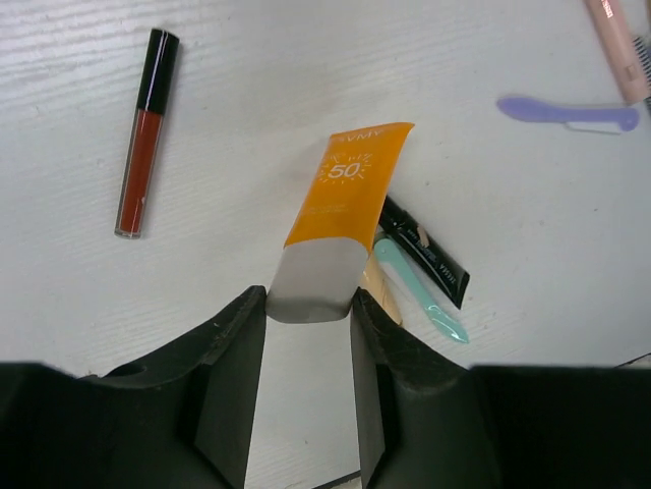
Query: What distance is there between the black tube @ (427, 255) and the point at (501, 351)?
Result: roughly 0.114m
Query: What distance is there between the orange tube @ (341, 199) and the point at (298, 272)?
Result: roughly 0.037m
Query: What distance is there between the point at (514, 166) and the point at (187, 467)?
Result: roughly 0.257m
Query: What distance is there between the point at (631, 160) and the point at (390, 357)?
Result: roughly 0.294m
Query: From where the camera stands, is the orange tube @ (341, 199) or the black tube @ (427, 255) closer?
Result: The orange tube sits closer.
